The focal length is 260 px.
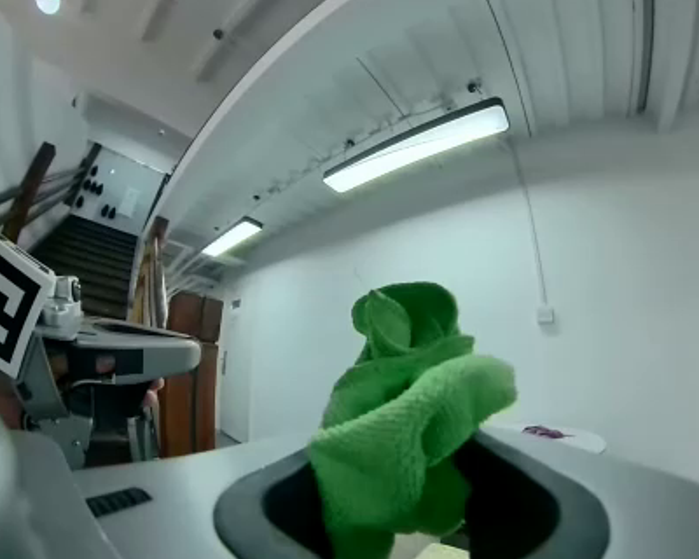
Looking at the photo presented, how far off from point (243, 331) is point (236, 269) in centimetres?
103.1

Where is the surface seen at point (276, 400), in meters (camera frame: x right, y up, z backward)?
(-0.757, -1.191, -2.517)

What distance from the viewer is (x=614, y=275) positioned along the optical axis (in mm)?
906

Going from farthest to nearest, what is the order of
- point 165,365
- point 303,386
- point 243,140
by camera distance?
point 303,386
point 243,140
point 165,365

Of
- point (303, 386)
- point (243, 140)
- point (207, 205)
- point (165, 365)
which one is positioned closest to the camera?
point (165, 365)

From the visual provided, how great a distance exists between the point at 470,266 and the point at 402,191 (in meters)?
0.89

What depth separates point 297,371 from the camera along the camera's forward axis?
7.803 feet

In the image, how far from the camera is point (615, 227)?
93.8 centimetres

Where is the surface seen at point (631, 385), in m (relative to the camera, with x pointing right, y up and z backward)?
(1.281, -0.487, -0.732)

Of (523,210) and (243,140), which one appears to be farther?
(243,140)

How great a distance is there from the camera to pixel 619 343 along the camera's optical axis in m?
0.82

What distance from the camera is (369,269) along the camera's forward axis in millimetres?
2062

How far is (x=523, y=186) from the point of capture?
136.5cm

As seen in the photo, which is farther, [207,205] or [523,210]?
[207,205]

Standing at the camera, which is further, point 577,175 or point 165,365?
point 577,175

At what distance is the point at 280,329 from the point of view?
272.7 cm

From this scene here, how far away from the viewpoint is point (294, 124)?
171.2 cm

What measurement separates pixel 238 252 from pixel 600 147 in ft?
13.54

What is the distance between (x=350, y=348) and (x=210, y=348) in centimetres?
127.9

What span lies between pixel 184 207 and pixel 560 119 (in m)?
3.31

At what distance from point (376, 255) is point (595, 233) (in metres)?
1.48

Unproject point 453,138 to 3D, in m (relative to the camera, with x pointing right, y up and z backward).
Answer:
(0.514, 0.751, -1.231)

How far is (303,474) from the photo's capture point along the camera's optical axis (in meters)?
0.06
